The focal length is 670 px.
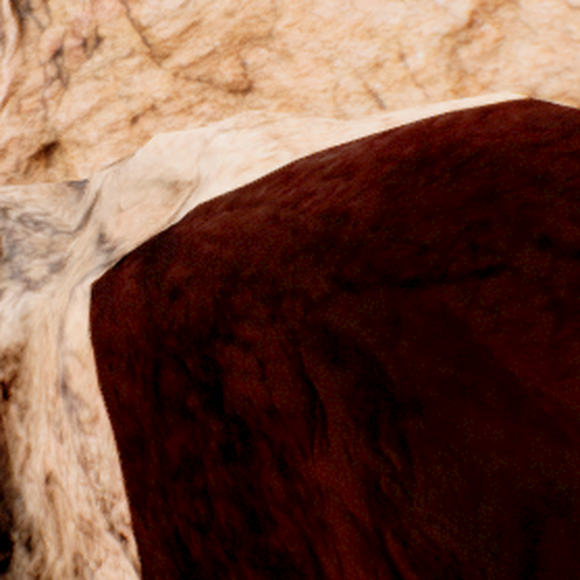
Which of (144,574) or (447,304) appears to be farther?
(144,574)

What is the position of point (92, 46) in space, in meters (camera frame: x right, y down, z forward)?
(-3.33, -4.11, 10.50)

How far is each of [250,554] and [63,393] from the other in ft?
4.09

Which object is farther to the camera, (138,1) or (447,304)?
(138,1)

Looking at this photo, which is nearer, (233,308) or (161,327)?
(233,308)

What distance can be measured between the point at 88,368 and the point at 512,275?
1811 millimetres

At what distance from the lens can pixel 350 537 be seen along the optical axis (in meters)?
1.68

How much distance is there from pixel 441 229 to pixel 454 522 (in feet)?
2.47

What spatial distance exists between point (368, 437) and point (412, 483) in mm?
139

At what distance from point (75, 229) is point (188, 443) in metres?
2.54

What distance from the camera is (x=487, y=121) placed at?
91.2 inches

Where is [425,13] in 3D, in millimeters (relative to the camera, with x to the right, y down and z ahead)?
(1810, -3835, 9243)

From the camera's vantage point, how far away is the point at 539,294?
5.66 feet

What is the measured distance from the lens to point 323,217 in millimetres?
2065

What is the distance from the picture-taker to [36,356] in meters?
3.68

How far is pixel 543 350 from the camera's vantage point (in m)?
1.64

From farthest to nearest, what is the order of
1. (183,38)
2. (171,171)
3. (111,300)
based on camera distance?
(183,38) → (171,171) → (111,300)

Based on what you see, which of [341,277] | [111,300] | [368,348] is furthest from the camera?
[111,300]

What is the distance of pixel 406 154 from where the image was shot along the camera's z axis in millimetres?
2222

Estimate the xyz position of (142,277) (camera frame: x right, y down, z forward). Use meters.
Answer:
(-0.57, -0.05, 2.50)

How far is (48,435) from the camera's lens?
337cm

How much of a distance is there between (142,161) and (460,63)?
6473 millimetres

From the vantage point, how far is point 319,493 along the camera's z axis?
5.82 feet
